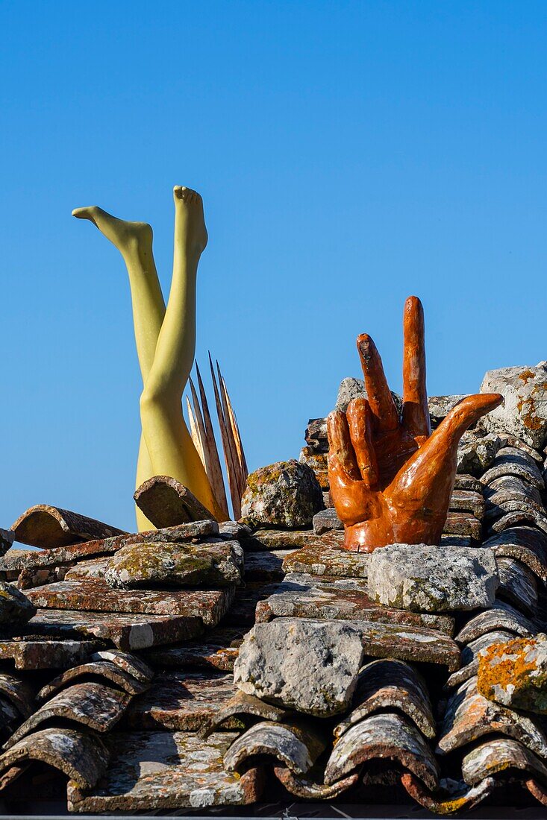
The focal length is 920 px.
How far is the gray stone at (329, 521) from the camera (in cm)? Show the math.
Edges: (313, 529), (341, 522)
Physical size ≈ 26.5 cm
Apparent size = √((341 - 313)² + (529 - 522)²) = 29 px
Depth = focal length × physical size / apparent size = 920 × 26.5 / 29 = 840.7 cm
